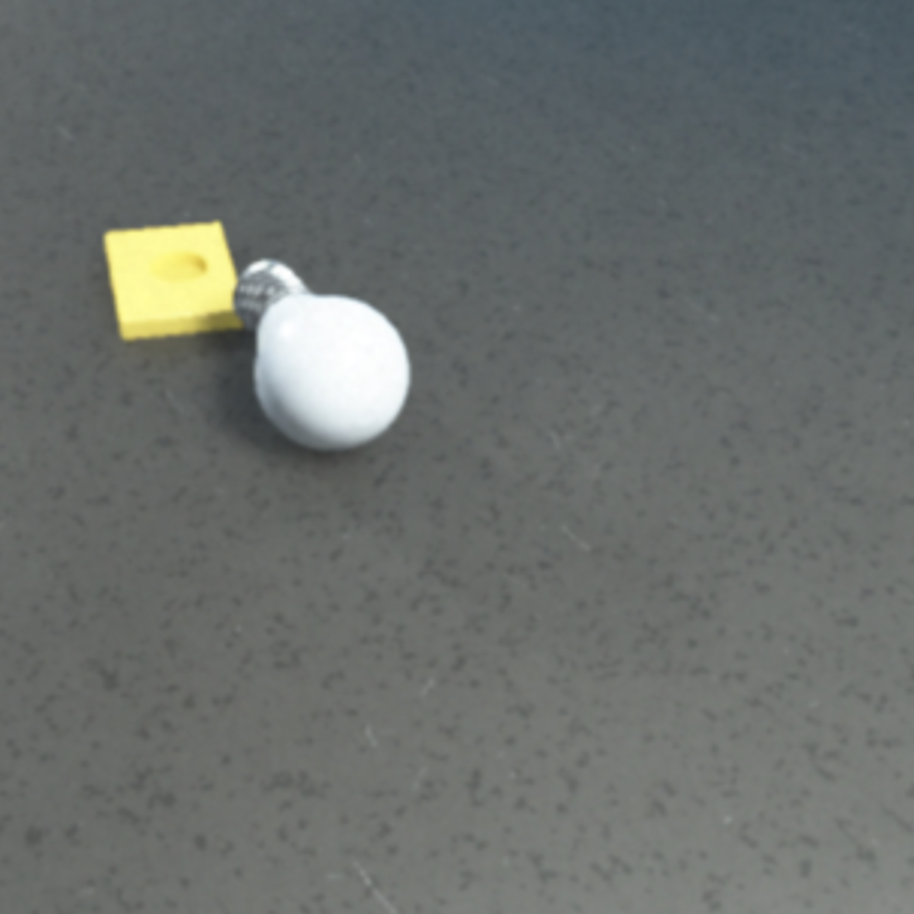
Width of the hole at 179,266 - 23mm
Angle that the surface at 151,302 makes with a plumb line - 89°
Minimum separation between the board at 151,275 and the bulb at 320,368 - 17mm
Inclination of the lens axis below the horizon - 39°
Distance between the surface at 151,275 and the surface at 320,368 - 130mm
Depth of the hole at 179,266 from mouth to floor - 7mm
